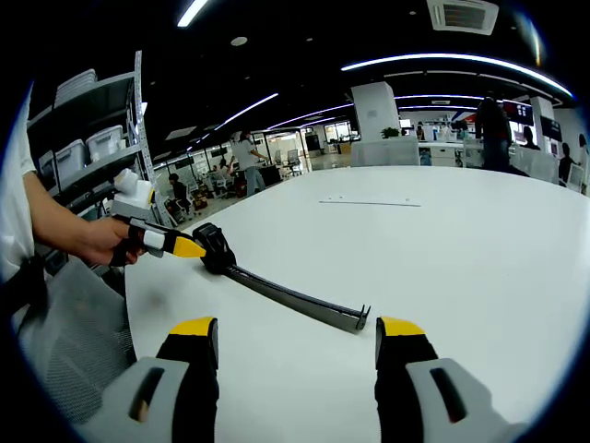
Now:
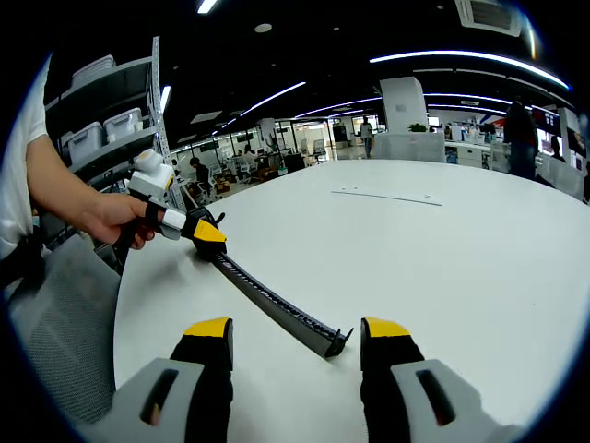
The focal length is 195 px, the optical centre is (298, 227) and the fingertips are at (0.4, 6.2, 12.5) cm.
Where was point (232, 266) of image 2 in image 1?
[248, 275]
